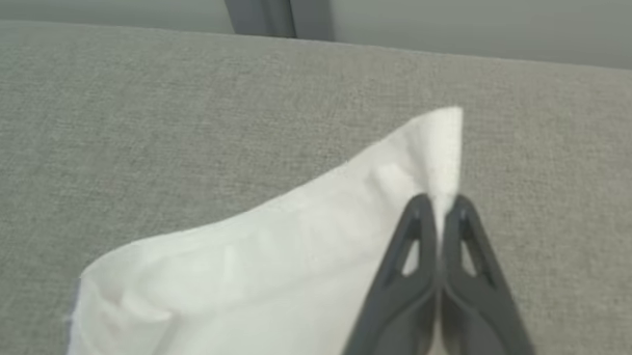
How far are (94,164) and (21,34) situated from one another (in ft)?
0.36

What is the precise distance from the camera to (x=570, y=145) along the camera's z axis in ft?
0.70

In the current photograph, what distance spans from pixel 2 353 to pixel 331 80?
0.533 ft

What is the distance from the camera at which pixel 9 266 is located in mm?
204

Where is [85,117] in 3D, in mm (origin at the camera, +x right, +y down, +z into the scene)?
(-97, -26, 249)

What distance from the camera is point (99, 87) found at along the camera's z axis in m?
0.26

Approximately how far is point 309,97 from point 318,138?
1.10 inches

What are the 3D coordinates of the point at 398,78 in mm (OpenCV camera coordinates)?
(40, -50, 252)

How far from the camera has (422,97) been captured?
0.24 metres

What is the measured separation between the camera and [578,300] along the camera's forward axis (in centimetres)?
16.8

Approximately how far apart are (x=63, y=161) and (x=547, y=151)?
20.2cm

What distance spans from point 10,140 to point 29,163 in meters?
0.02

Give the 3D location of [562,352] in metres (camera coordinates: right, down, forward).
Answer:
(0.082, 0.060, 0.158)

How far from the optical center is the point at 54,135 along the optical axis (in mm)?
244

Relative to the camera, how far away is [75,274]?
198 mm

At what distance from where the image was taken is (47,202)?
0.720 feet

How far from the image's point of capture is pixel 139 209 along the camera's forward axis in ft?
0.70
